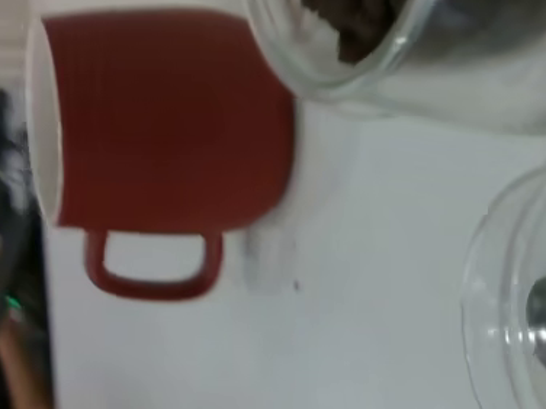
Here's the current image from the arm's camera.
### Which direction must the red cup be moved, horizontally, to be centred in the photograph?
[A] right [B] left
A

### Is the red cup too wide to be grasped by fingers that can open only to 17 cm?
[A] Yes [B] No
B

